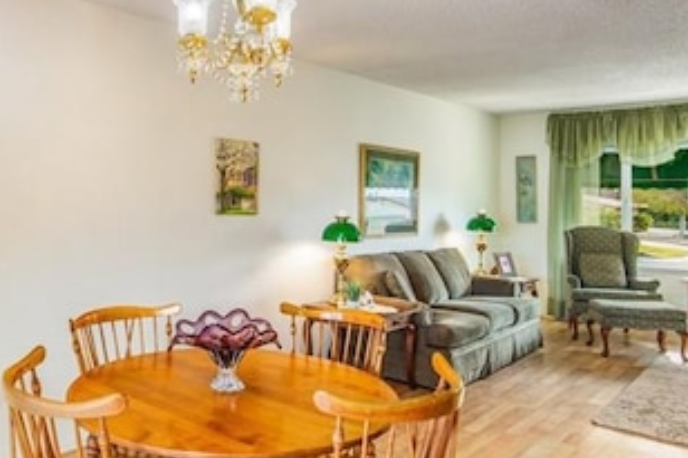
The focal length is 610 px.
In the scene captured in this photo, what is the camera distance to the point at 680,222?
7.39 metres

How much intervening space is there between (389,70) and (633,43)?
164 cm

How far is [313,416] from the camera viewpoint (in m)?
1.74

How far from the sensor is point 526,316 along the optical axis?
606 centimetres

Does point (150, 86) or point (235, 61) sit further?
point (150, 86)

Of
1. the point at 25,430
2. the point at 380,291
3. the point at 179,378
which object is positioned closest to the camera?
the point at 25,430

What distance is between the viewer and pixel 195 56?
7.00ft

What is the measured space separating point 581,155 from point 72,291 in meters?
6.03

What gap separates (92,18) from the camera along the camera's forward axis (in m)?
3.15

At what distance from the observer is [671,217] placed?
7.42m

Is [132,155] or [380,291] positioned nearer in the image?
[132,155]

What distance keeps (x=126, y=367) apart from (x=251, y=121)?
2.48 meters

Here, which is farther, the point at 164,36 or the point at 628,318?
the point at 628,318

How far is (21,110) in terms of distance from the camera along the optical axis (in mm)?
2783

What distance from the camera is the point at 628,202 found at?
7.55 m

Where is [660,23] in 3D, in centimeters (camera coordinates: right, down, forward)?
(179, -120, 422)

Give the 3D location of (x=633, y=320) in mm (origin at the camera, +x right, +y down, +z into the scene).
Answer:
(2410, 822, 6025)

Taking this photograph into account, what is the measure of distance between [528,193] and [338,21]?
4625 millimetres

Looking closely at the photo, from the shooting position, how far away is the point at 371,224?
571cm

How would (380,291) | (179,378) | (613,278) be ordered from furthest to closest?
(613,278) → (380,291) → (179,378)

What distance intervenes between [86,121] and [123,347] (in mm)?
1268

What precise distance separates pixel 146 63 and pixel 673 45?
3.53 meters

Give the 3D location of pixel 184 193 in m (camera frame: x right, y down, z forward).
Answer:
(-1.01, -0.22, 3.69)
